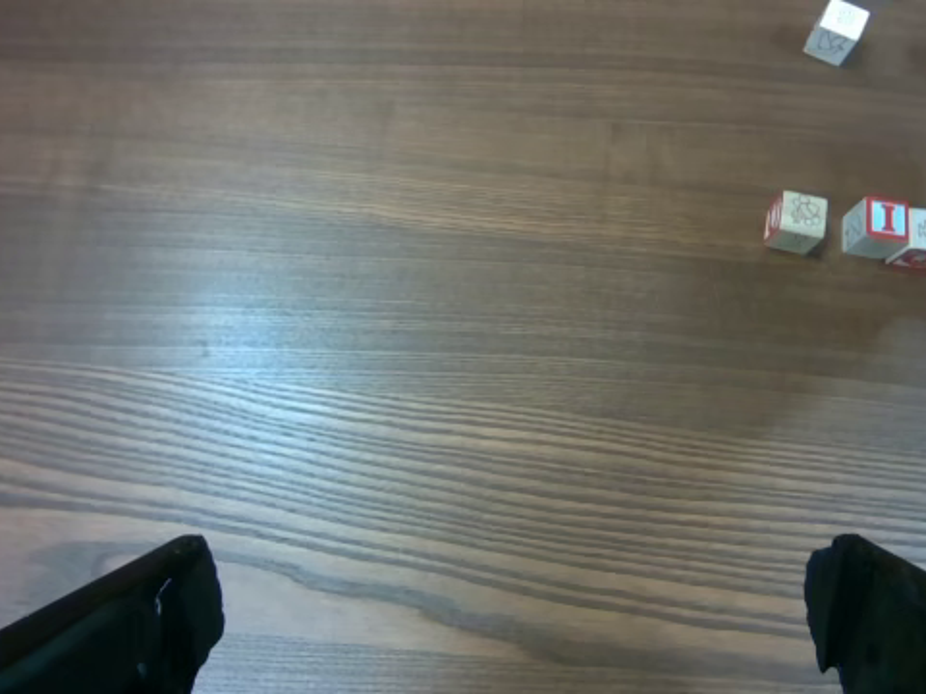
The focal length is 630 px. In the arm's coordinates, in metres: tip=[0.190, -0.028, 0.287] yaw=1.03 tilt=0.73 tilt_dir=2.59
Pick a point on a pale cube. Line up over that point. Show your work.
Pale cube: pixel (795, 232)
Going straight down, the gripper lands at: (512, 538)
Offset right in the picture ≈ 0.182 m
Offset up in the picture ≈ 0.196 m
Picture right, in the arm's axes = (cos(yaw), sin(yaw)) = (cos(1.03), sin(1.03)) = (0.515, 0.857)
Picture up, in the arm's axes = (-sin(yaw), cos(yaw)) = (-0.857, 0.515)
Move = offset right * picture right + offset up * picture up = 0.182 * (0.515, 0.857) + 0.196 * (-0.857, 0.515) = (-0.074, 0.257) m
New position = tip + move = (0.190, -0.028) + (-0.074, 0.257) = (0.116, 0.229) m
Length of the move = sqrt((-0.074)^2 + 0.257^2) = 0.267 m
Lined up to begin with (within 0.02 m)? 0.267 >= 0.02, so no
